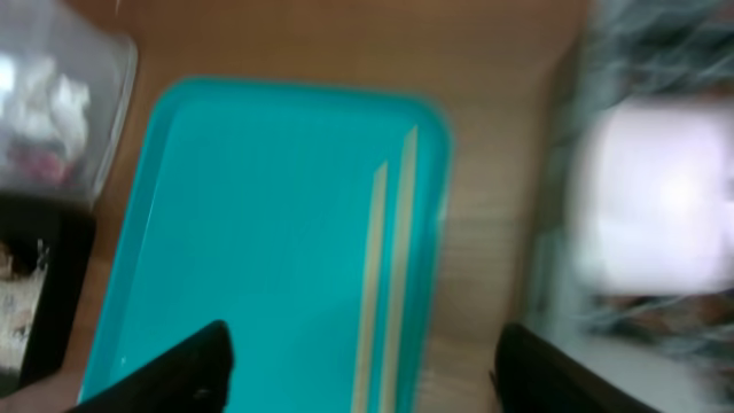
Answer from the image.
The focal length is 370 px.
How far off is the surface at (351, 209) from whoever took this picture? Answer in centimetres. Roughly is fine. roughly 34 centimetres
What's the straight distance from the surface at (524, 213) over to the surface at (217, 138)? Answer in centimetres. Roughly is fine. roughly 30 centimetres
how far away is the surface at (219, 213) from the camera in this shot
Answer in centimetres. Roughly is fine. roughly 36 centimetres
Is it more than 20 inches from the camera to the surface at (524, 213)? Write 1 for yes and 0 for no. 0
